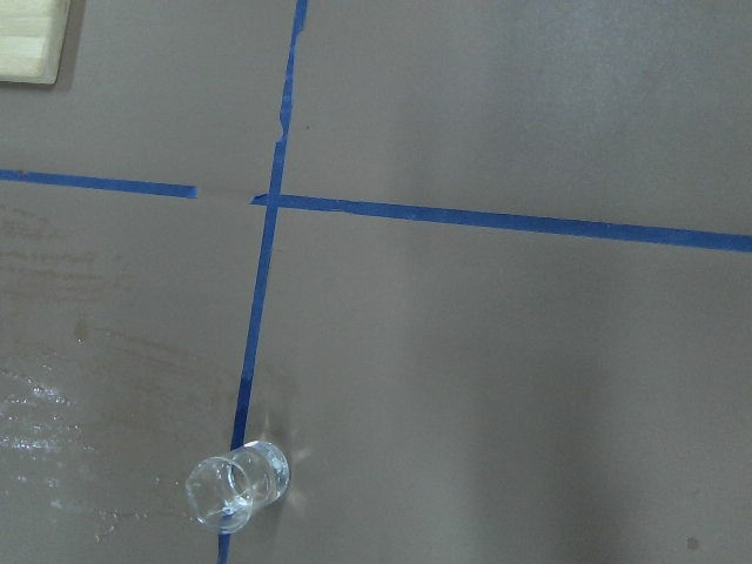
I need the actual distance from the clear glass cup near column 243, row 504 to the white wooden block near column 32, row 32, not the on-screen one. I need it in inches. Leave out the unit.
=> 18
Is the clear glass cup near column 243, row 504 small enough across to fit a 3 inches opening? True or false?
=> true
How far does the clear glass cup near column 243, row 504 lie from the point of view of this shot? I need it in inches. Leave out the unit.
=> 14
